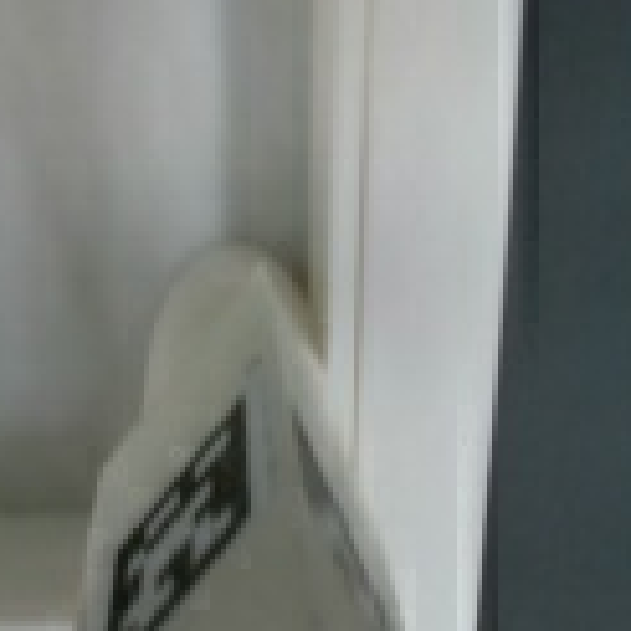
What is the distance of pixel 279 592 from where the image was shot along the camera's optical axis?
0.223 feet

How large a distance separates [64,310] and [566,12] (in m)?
0.09

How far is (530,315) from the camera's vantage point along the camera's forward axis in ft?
0.52

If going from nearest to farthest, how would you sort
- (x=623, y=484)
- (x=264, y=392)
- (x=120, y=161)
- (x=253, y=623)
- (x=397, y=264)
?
(x=253, y=623) → (x=264, y=392) → (x=397, y=264) → (x=120, y=161) → (x=623, y=484)

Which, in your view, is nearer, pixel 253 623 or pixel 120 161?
pixel 253 623

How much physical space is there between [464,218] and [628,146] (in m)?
0.05

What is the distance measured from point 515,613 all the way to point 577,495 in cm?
1.8

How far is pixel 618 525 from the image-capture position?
16.8 cm

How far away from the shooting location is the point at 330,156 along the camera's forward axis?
120 mm

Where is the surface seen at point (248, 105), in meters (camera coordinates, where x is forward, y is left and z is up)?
(0.143, 0.012, 0.021)

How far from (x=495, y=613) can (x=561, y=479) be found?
0.065 ft

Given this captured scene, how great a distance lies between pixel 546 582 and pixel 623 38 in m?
0.06

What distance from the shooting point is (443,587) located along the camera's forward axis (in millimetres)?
130

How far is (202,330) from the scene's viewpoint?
0.431 ft

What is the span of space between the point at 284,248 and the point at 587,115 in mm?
55

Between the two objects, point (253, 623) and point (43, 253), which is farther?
point (43, 253)

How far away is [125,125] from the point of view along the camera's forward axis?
0.460 ft

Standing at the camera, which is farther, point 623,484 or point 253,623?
point 623,484

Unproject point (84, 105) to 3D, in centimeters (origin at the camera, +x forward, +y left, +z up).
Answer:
(13.9, 4.0, 2.1)

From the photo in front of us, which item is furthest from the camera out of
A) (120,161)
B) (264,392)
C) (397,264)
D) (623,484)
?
(623,484)

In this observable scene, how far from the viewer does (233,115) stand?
0.14 meters

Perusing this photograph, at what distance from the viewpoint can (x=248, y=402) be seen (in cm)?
9.7

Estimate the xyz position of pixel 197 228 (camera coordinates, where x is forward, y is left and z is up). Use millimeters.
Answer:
(145, 21, 9)
